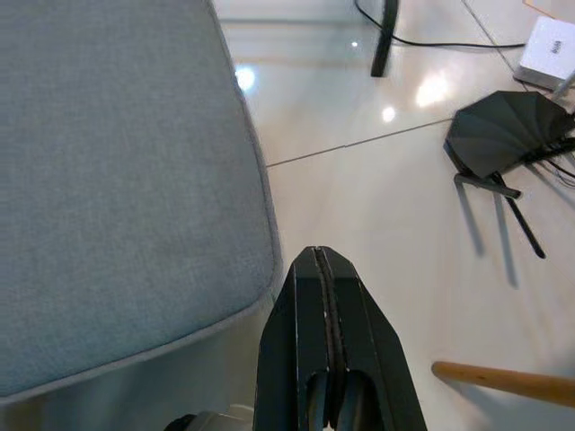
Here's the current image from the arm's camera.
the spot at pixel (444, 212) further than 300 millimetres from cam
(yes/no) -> yes
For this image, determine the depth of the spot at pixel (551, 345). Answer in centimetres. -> 54.3
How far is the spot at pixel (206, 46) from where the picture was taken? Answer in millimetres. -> 274
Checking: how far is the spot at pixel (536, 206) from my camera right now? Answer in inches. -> 24.9
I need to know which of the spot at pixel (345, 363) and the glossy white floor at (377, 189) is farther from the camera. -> glossy white floor at (377, 189)
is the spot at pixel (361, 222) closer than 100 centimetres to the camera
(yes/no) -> yes
